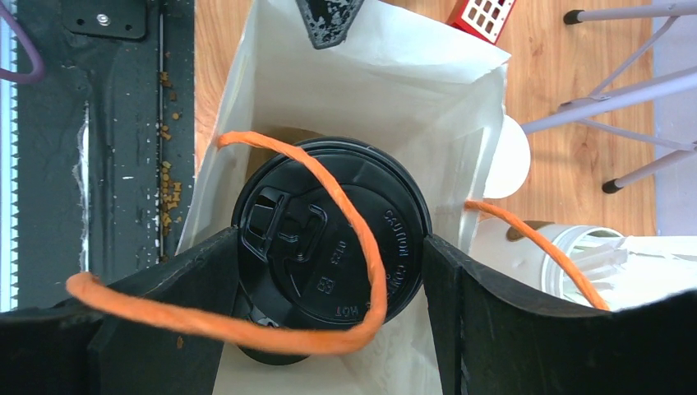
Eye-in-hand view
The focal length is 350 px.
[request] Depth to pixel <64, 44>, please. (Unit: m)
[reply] Estimated at 0.33m.
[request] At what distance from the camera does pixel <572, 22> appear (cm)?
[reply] It's roughly 52cm from the lens.
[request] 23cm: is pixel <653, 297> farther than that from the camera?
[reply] Yes.
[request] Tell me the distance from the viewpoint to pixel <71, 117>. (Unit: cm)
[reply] 33cm.
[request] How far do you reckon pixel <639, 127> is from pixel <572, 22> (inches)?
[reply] 8in or so.
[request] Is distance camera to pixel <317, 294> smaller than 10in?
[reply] Yes.
